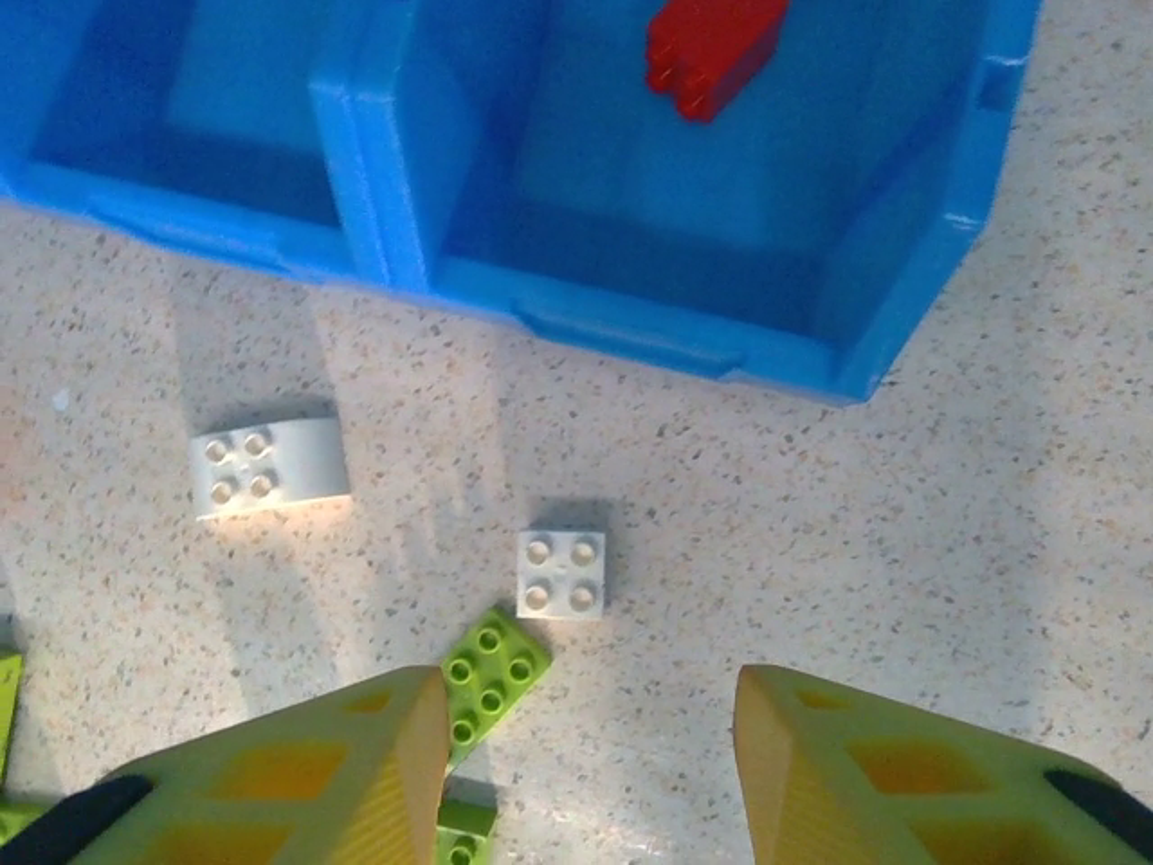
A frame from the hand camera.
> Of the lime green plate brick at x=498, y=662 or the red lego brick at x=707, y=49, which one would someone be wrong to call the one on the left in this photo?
The red lego brick
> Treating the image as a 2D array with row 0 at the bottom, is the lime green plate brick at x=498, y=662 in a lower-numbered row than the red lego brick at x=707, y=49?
Yes
